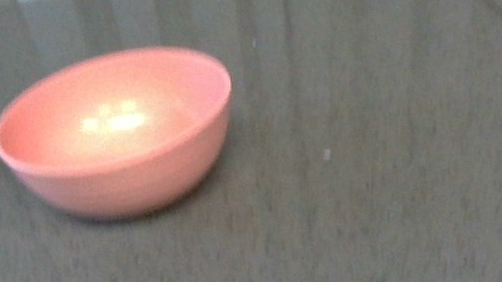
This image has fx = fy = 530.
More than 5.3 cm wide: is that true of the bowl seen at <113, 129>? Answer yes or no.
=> Yes.
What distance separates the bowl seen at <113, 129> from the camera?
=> Approximately 36.7 cm.
